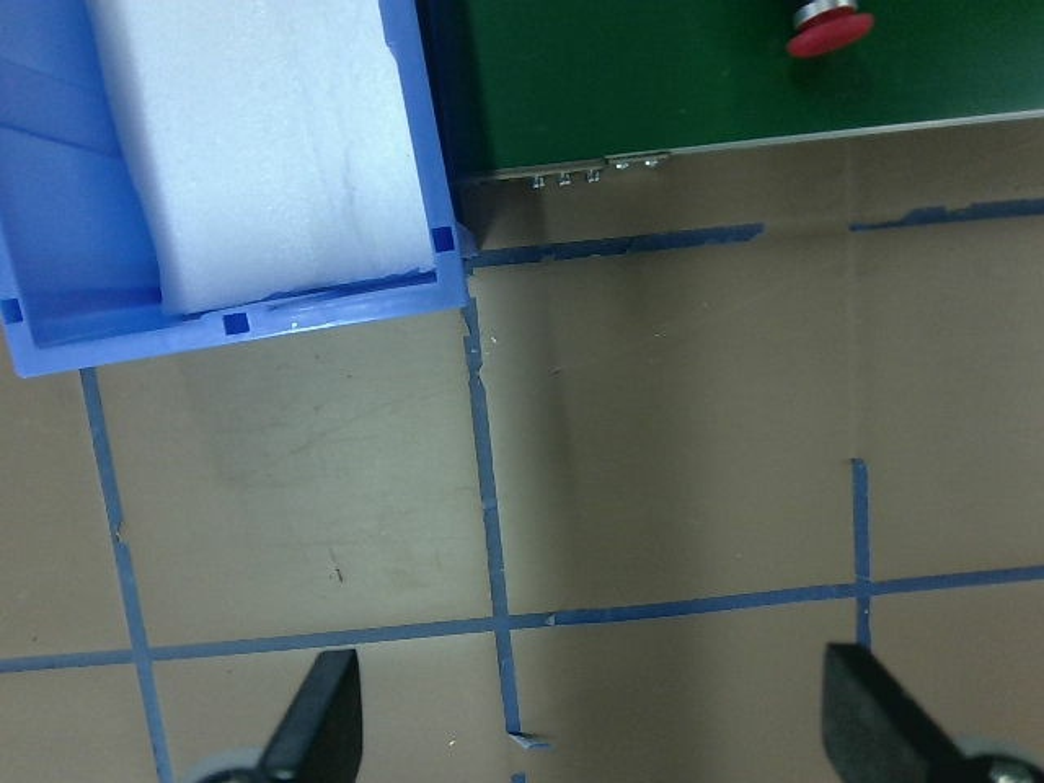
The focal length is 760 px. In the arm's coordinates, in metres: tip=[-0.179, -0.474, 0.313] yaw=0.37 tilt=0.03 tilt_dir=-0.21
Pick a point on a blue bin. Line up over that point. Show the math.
Blue bin: pixel (77, 256)
Spot straight below the gripper: (538, 421)
Offset right in the picture ≈ -0.227 m
Offset up in the picture ≈ 0.104 m
Picture right, in the arm's axes = (cos(yaw), sin(yaw)) = (cos(0.37), sin(0.37)) = (0.932, 0.362)
Picture up, in the arm's axes = (-sin(yaw), cos(yaw)) = (-0.362, 0.932)
Move = offset right × picture right + offset up × picture up = -0.227 × (0.932, 0.362) + 0.104 × (-0.362, 0.932) = (-0.249, 0.015) m
New position = tip + move = (-0.179, -0.474) + (-0.249, 0.015) = (-0.428, -0.459) m
Distance to move = √((-0.249)² + 0.015²) = 0.249 m
Lined up to begin with (within 0.02 m)? 0.249 ≥ 0.02, so no
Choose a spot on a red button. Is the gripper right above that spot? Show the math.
Red button: pixel (821, 39)
Spot straight below the gripper: (538, 421)
Offset right in the picture ≈ 0.134 m
Offset up in the picture ≈ 0.195 m
Picture right, in the arm's axes = (cos(yaw), sin(yaw)) = (cos(0.37), sin(0.37)) = (0.932, 0.362)
Picture up, in the arm's axes = (-sin(yaw), cos(yaw)) = (-0.362, 0.932)
Move = offset right × picture right + offset up × picture up = 0.134 × (0.932, 0.362) + 0.195 × (-0.362, 0.932) = (0.054, 0.230) m
New position = tip + move = (-0.179, -0.474) + (0.054, 0.230) = (-0.125, -0.244) m
Distance to move = √(0.054² + 0.230²) = 0.236 m
Lined up (within 0.02 m)? 0.236 ≥ 0.02, so no
